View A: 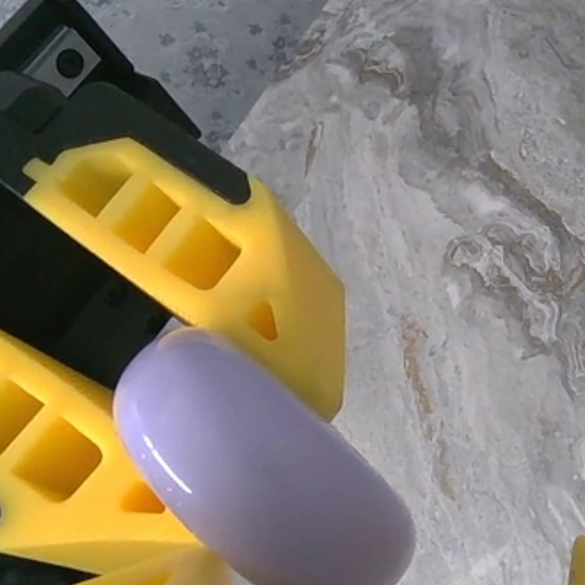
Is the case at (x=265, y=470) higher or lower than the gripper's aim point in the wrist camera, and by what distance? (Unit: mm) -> Up 17 mm.
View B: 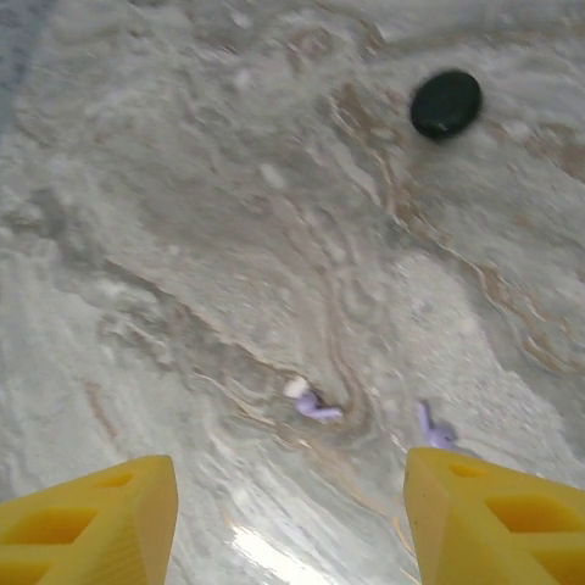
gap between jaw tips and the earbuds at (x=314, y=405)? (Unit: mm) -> Approx. 248 mm.
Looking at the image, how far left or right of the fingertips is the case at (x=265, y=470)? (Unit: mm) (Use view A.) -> Left 17 mm.
